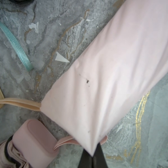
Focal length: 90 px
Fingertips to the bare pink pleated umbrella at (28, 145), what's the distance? 2.7 in.
